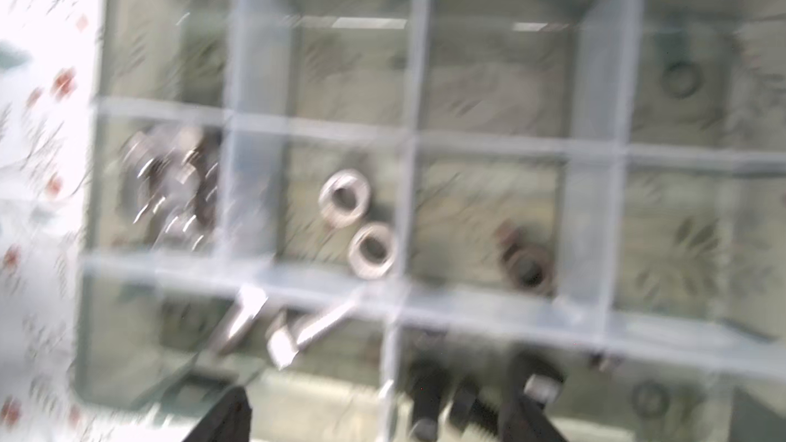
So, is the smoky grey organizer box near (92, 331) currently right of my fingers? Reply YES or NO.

NO

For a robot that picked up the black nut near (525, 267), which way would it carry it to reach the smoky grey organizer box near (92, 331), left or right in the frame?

Left

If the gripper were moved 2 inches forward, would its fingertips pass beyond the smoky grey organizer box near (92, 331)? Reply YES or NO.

NO

